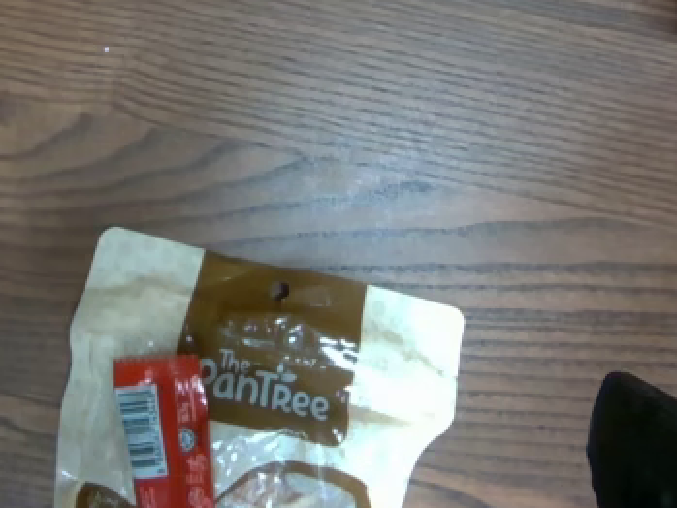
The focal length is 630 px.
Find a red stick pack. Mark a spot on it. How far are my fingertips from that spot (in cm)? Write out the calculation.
Where the fingertips would meet: at (244, 409), depth ≈ 9.5 cm
Red stick pack: at (160, 394), depth ≈ 23.0 cm
Ahead = object depth - fingertip depth = 23.0 - 9.5 = 13.5 cm
Right of the fingertips ≈ -3.2 cm
Down from the fingertips ≈ 4.2 cm
Straight-line distance = √(ahead² + right² + down²) = √(13.5² + (-3.2)² + 4.2²) = 14.5 cm
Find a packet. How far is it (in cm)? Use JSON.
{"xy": [322, 349], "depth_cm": 24.6}
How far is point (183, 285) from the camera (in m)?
0.256
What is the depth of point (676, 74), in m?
0.275
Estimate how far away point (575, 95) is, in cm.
27.4
